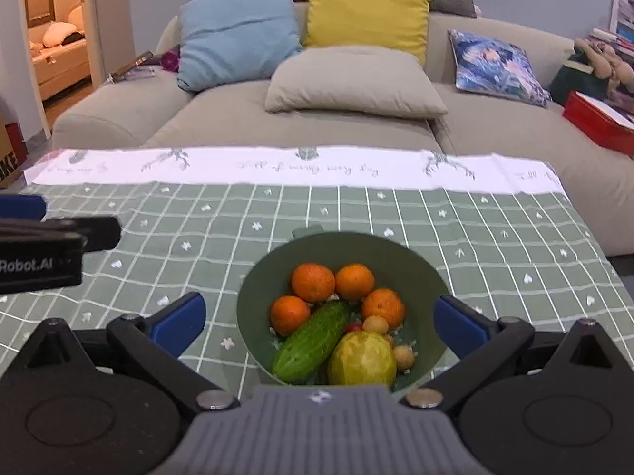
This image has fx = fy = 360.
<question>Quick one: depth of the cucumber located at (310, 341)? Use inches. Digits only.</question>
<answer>11.0</answer>
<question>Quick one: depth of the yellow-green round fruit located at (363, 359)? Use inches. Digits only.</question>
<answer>10.9</answer>
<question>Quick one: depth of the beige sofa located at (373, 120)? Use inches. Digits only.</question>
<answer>32.6</answer>
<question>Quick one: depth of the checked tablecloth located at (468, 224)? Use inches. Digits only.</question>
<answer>20.5</answer>
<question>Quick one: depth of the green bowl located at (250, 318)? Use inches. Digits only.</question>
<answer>12.3</answer>
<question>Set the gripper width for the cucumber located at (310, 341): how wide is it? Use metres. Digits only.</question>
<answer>0.036</answer>
